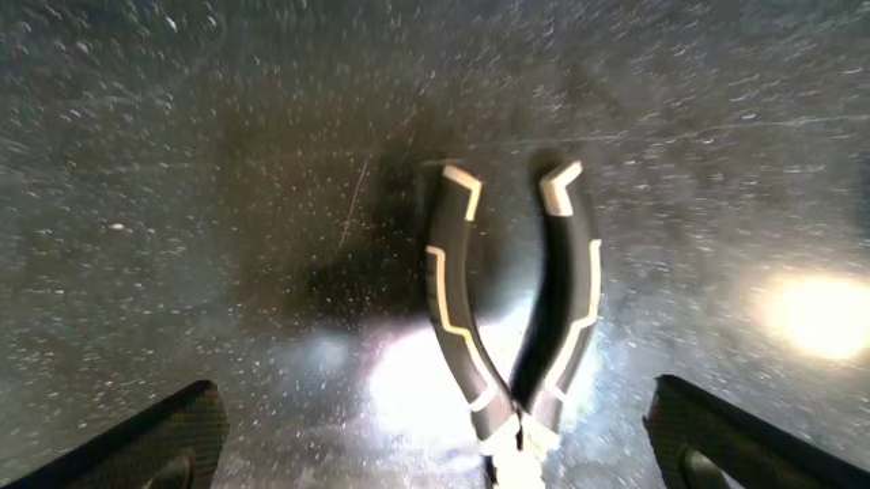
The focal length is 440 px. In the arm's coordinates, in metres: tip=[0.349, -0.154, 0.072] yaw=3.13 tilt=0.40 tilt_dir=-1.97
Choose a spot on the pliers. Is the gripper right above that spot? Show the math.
Pliers: pixel (451, 299)
Spot straight below the gripper: (410, 329)
Offset right in the picture ≈ 0.012 m
Offset up in the picture ≈ 0.014 m
Picture right, in the arm's axes = (cos(yaw), sin(yaw)) = (cos(3.13), sin(3.13)) = (-1.000, 0.012)
Picture up, in the arm's axes = (-sin(yaw), cos(yaw)) = (-0.012, -1.000)
Move = offset right * picture right + offset up * picture up = 0.012 * (-1.000, 0.012) + 0.014 * (-0.012, -1.000) = (-0.012, -0.014) m
Target = tip + move = (0.349, -0.154) + (-0.012, -0.014) = (0.337, -0.168) m
Distance to move = sqrt((-0.012)^2 + (-0.014)^2) = 0.018 m
Lined up (within 0.02 m)? 0.018 < 0.02, so yes
